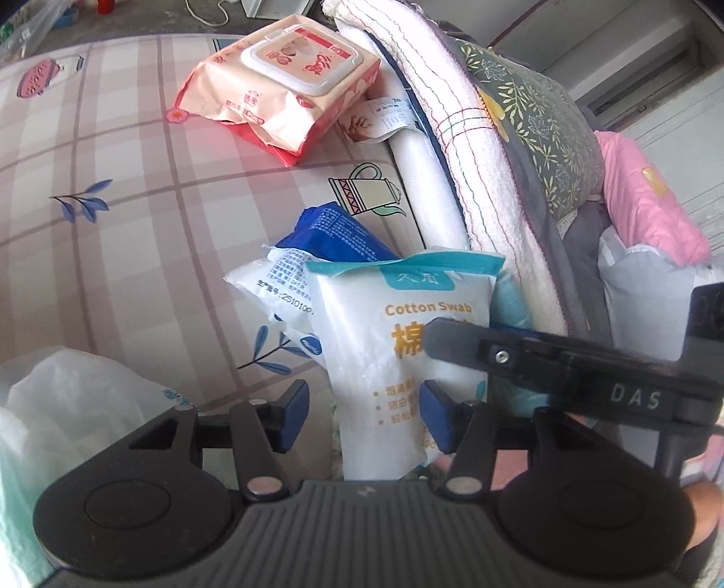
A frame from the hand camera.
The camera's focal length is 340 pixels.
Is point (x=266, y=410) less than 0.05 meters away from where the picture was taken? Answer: nope
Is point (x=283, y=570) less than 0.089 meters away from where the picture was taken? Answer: yep
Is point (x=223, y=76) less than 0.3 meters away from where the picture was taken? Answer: yep
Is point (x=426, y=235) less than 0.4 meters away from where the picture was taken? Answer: yep
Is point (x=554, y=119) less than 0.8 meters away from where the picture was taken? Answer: yep
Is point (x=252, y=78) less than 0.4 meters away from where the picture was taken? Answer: yep
